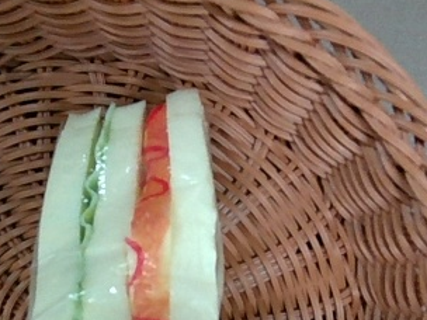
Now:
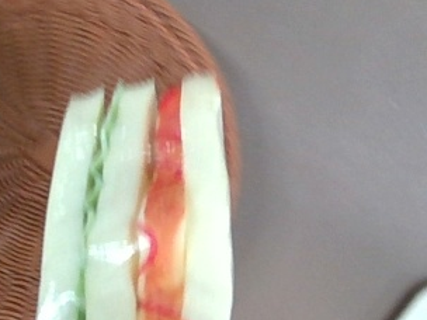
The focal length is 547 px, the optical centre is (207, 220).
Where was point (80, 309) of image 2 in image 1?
moved
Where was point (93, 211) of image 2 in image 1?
moved
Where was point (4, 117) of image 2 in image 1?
[1, 250]
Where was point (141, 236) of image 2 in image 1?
moved
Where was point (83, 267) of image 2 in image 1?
moved
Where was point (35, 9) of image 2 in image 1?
[111, 55]
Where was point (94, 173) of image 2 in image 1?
moved
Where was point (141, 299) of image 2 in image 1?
moved
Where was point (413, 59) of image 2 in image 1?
out of view
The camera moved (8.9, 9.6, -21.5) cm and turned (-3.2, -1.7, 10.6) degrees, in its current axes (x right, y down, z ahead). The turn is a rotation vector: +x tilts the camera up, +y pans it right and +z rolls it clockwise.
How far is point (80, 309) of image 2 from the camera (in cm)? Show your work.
Match in image 1: it moved, so can't triangulate
Estimated depth ≈ 13.1 cm
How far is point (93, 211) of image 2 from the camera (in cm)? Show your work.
Match in image 1: it moved, so can't triangulate
Estimated depth ≈ 14.0 cm
